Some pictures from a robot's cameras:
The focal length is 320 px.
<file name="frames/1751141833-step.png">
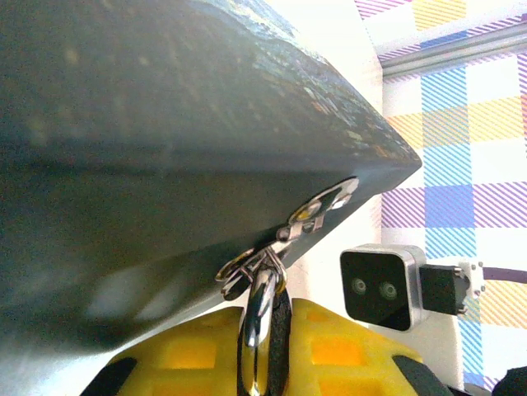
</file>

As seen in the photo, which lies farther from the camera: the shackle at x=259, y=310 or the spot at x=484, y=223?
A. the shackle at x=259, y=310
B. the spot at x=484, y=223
B
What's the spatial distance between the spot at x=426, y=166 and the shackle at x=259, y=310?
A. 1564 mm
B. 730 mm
B
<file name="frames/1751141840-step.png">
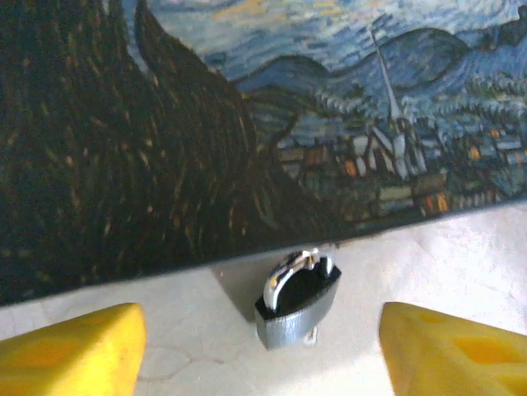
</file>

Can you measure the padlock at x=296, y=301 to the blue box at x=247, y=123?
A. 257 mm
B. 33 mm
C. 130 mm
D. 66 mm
D
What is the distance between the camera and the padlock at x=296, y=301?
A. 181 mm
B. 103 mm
B
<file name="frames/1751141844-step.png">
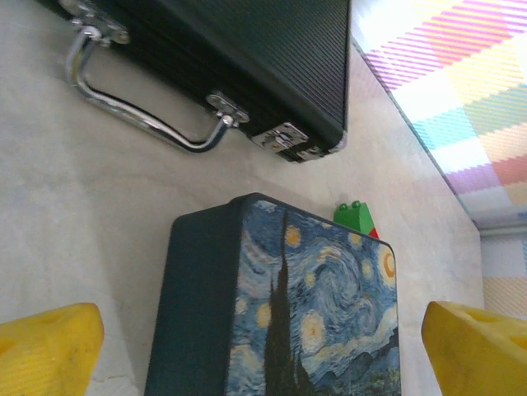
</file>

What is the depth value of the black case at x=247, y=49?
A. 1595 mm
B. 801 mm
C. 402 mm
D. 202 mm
D
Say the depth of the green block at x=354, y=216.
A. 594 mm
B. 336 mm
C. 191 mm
B
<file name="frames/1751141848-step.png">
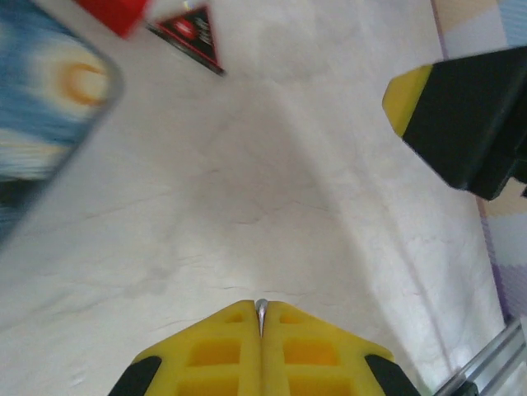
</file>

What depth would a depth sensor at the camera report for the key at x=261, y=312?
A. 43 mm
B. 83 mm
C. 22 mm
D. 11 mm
B
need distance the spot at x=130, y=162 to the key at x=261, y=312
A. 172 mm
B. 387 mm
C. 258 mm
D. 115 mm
A
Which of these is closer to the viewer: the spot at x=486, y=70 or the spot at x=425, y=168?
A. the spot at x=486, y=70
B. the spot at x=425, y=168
A
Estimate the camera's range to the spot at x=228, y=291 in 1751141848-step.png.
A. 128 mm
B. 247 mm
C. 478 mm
B
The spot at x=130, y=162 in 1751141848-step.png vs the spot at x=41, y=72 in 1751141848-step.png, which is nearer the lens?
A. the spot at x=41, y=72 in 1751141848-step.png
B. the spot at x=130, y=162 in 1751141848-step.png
A
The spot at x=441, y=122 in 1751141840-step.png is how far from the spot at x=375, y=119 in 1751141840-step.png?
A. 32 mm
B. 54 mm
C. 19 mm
C
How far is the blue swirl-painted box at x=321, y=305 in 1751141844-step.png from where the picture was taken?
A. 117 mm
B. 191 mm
B
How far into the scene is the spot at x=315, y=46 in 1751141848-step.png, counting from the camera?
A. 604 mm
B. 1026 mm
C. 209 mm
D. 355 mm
D
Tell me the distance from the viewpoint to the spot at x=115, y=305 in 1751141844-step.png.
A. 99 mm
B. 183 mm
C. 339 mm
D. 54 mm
B
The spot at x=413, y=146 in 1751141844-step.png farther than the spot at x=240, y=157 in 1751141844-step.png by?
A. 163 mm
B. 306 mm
B
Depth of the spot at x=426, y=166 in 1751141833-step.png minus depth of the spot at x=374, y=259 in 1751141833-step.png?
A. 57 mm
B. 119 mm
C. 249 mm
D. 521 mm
D
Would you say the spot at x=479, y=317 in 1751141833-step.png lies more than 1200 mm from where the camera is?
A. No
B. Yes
A
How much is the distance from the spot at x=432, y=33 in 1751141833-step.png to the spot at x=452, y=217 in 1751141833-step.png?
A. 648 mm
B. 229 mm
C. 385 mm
C
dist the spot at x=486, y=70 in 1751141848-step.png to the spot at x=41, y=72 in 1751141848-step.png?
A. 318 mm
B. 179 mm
B
